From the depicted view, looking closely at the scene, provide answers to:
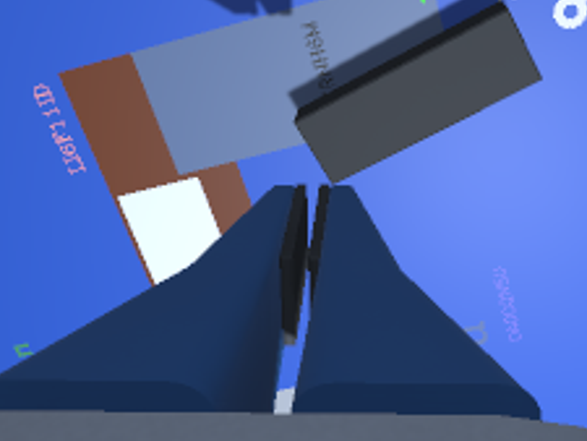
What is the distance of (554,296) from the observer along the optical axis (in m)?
0.23

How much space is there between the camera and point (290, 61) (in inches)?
8.16

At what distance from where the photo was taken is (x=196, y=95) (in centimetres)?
21.7

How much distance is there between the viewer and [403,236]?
9.05 inches

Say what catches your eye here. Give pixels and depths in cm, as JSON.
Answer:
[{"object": "block", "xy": [418, 92], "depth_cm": 19.2}]

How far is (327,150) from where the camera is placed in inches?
8.02
